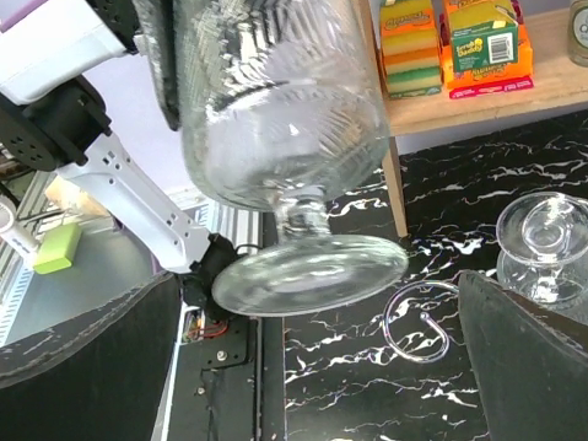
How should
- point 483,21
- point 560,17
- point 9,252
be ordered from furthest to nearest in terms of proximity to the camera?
point 9,252, point 560,17, point 483,21

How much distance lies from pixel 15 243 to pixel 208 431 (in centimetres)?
57.8

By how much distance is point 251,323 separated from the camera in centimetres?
72.7

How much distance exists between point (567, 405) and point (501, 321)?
31 millimetres

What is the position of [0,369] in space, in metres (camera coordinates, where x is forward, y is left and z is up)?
(0.078, 0.046, -0.023)

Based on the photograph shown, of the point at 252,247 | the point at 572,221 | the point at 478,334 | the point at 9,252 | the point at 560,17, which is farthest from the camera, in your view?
the point at 9,252

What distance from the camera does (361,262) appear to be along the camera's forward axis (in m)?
0.121

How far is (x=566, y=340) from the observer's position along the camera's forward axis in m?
0.085

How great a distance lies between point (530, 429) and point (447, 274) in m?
0.612

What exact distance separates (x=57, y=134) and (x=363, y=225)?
1.548 ft

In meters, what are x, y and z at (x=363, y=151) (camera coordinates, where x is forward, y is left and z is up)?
(0.149, -0.022, 0.021)

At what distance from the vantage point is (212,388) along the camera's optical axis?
674 millimetres

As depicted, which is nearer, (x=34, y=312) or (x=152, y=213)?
(x=152, y=213)

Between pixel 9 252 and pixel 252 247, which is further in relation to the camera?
pixel 9 252

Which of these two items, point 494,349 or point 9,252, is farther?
point 9,252

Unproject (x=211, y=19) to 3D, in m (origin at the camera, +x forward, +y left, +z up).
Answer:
(0.148, 0.025, 0.062)

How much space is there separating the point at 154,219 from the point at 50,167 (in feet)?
0.412

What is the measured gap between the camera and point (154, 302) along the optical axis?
12.6 cm

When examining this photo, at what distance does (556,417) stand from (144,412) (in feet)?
0.300

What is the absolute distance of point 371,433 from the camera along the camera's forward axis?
1.869 feet

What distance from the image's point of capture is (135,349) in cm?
11.3

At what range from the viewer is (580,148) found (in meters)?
0.758

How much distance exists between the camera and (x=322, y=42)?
0.467ft
